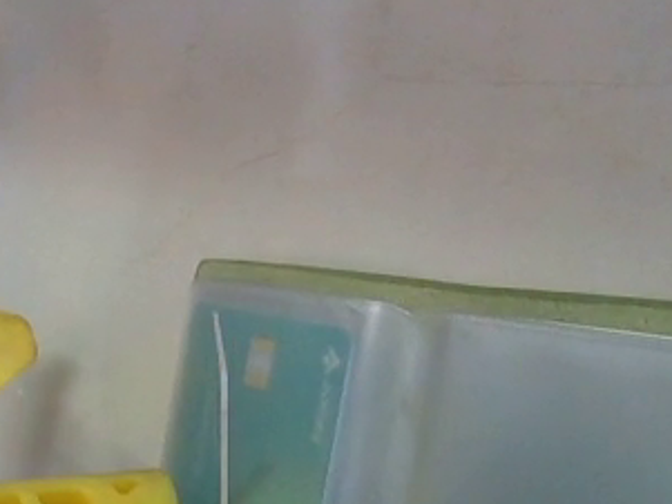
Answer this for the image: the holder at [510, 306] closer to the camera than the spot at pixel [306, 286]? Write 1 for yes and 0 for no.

1

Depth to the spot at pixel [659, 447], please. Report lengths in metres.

0.134 m

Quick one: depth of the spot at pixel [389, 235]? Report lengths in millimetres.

182 mm

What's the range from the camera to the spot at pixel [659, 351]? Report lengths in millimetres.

137 mm

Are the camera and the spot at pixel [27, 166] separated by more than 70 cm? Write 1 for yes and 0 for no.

0

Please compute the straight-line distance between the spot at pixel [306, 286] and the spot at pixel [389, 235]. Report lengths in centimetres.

2.2 cm

